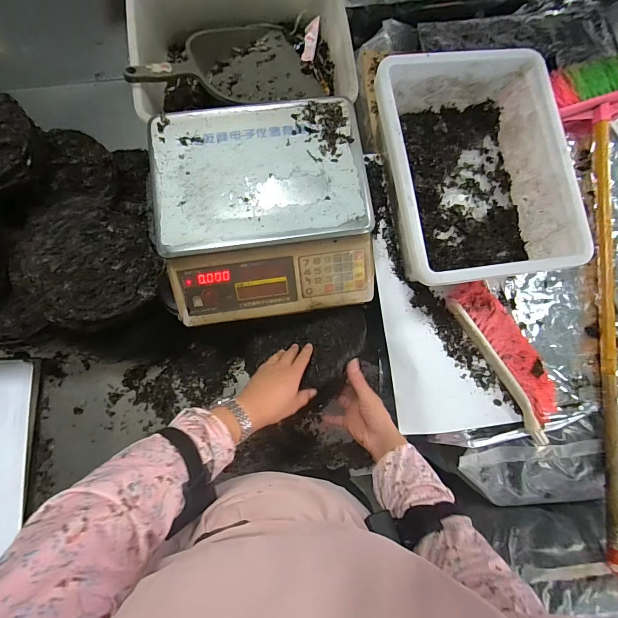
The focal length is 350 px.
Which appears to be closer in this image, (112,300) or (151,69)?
(112,300)

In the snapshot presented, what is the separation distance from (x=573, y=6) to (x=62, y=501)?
48.08 inches

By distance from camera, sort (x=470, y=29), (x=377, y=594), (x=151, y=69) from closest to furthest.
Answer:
(x=377, y=594) < (x=151, y=69) < (x=470, y=29)

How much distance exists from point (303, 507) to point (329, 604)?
0.21 m

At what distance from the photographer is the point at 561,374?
2.042 ft

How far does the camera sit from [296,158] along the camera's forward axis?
55.1 centimetres

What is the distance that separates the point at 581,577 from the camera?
592 millimetres

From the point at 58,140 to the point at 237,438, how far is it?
0.70 metres

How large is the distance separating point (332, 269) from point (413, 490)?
1.108 feet

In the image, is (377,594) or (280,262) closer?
(377,594)

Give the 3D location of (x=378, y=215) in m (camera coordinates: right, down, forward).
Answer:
(0.126, -0.171, 0.648)

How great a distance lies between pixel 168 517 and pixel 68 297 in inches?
15.04

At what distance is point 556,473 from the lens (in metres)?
0.62

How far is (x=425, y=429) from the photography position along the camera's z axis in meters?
0.60

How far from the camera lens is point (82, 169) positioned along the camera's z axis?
2.335 feet

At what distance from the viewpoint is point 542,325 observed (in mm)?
637

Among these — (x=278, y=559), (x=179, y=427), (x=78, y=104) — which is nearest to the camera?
(x=278, y=559)

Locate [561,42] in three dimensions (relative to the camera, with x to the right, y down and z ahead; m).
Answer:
(0.527, -0.556, 0.740)

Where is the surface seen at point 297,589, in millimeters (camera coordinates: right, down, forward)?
(-8, 187, 236)

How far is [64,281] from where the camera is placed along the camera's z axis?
54.6cm

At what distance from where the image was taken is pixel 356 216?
0.54 meters

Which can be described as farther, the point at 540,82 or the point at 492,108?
the point at 492,108

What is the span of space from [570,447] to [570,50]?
0.79 m
